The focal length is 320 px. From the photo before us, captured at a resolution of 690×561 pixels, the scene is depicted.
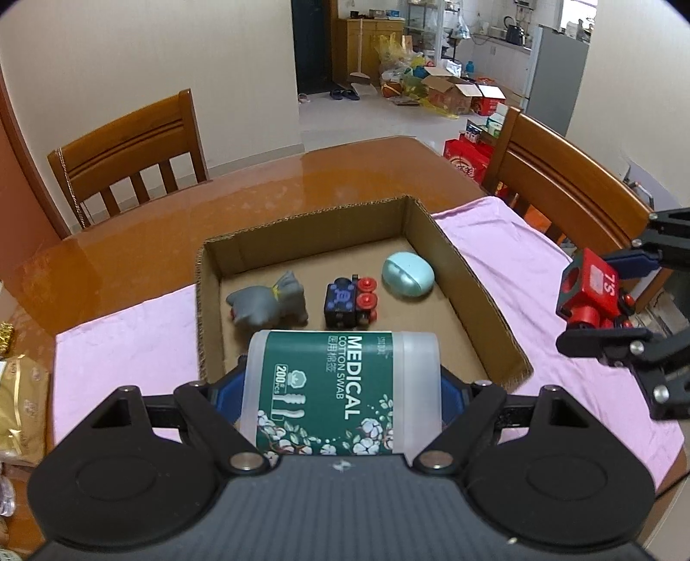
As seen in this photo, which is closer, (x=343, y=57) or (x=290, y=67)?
(x=290, y=67)

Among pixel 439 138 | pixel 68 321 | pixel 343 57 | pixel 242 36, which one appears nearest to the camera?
pixel 68 321

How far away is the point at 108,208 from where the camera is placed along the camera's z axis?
25.11 inches

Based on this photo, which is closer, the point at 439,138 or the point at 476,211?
the point at 476,211

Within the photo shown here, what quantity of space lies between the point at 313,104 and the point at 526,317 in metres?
3.196

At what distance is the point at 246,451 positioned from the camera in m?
0.063

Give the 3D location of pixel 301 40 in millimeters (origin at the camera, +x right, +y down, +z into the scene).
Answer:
(-466, -2889, 2872)

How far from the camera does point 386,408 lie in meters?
0.112

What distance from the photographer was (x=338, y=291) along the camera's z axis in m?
0.316

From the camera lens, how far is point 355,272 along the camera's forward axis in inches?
14.77

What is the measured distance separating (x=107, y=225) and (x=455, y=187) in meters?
0.631

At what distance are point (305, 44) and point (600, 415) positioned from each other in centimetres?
409.3

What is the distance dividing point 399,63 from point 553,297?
11.991 ft

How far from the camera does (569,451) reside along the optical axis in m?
0.050

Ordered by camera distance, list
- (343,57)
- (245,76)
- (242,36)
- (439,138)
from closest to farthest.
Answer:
(242,36), (245,76), (439,138), (343,57)

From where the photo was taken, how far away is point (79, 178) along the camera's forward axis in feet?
1.765

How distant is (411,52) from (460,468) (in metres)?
4.143

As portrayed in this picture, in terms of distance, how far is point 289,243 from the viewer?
365 millimetres

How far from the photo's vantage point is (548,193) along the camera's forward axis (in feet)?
1.596

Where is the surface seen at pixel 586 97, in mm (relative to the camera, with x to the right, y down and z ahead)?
(1268, -999, 1068)

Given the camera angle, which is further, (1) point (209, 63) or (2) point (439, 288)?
(1) point (209, 63)

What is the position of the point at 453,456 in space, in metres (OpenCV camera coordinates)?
(0.025, 0.036, 0.061)

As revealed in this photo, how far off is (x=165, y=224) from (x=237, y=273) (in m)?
0.202
